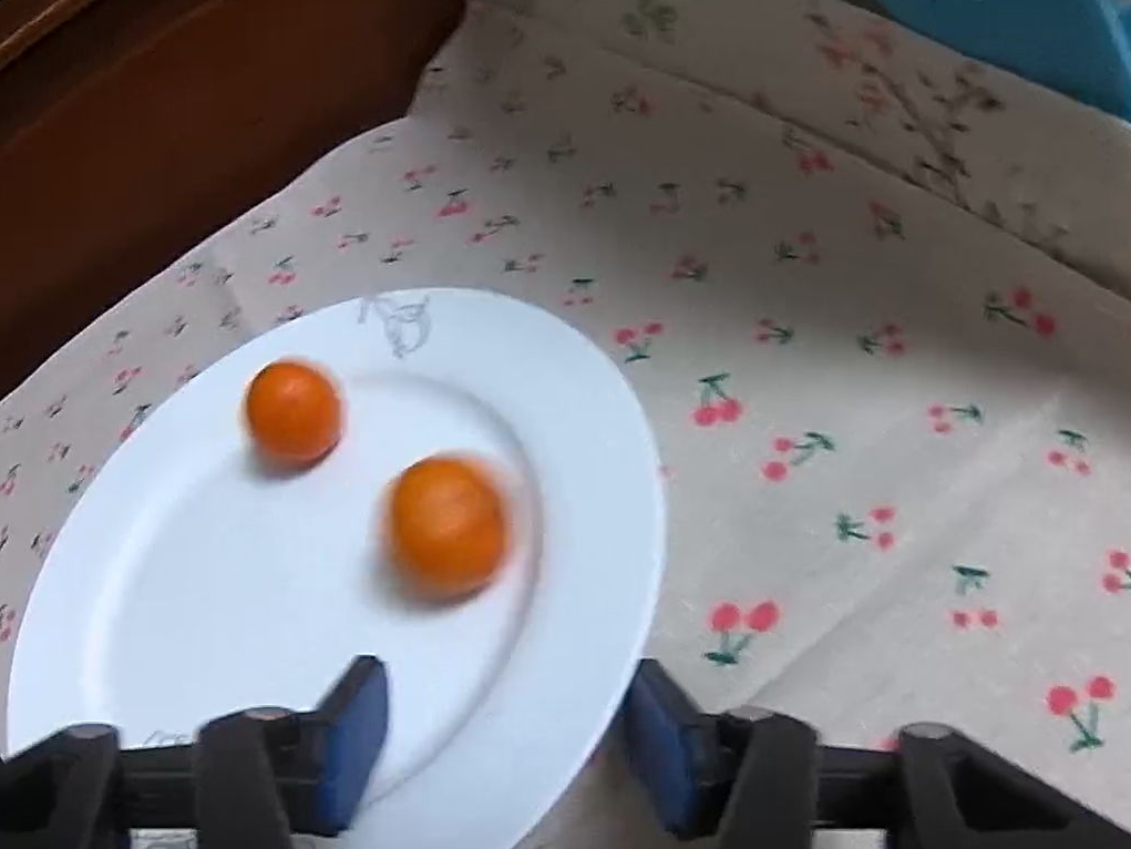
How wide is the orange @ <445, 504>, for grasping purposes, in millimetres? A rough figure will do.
28 mm
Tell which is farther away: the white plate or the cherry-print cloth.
the white plate
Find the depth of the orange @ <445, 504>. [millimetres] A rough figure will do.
186 mm
